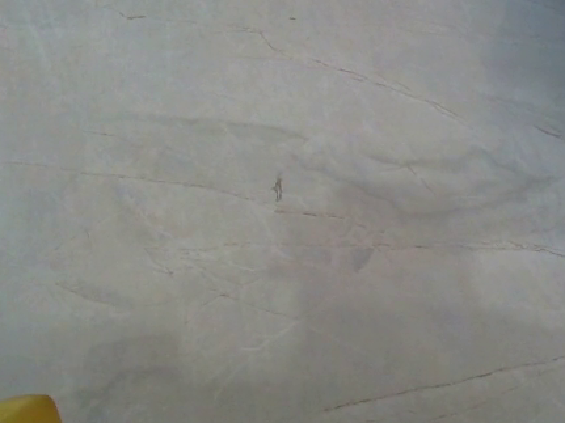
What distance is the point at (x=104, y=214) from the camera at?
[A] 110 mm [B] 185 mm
[B]
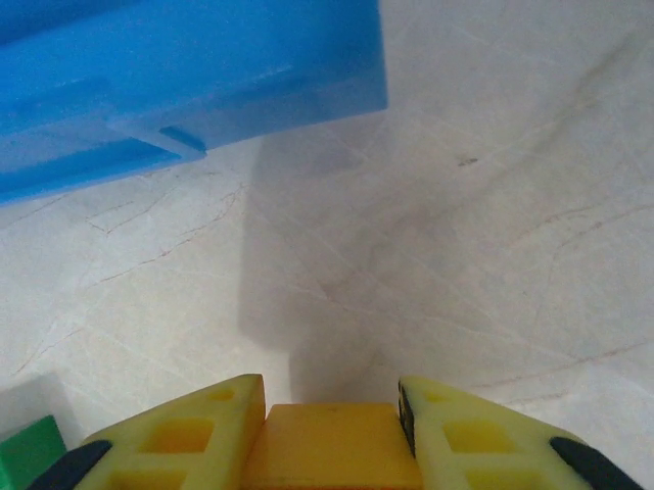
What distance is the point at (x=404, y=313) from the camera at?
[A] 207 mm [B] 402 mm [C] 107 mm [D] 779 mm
[C]
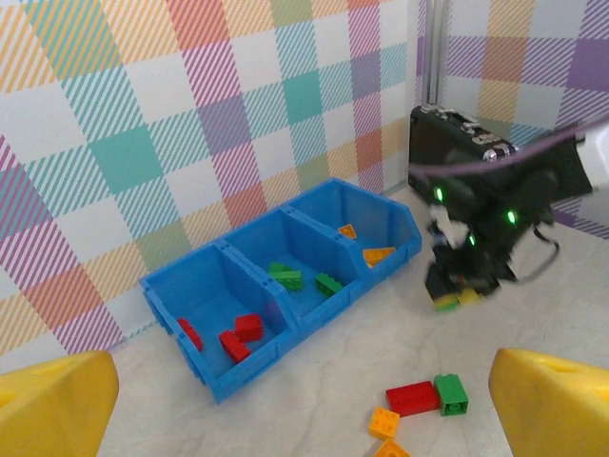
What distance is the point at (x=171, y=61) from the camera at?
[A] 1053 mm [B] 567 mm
[B]
